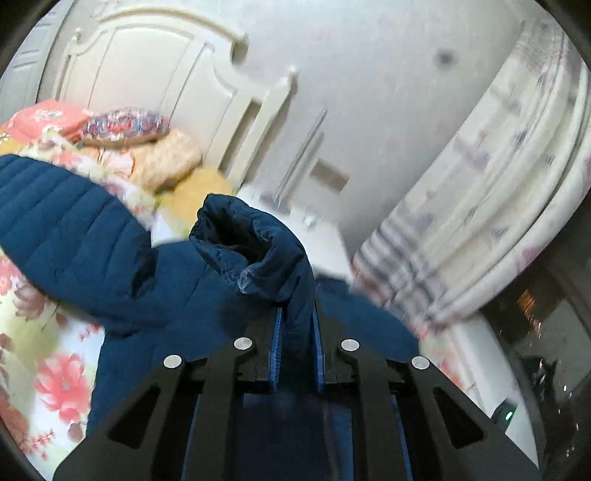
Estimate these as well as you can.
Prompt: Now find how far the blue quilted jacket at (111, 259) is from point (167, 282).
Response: Somewhere around 8.1 centimeters.

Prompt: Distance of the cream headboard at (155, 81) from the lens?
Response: That's 73.9 centimeters.

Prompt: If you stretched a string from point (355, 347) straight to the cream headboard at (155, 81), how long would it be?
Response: Looks like 129.2 centimeters.

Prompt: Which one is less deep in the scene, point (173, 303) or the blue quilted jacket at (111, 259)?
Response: The blue quilted jacket at (111, 259) is closer.

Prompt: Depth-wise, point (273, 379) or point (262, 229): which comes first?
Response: The closer one is point (273, 379).

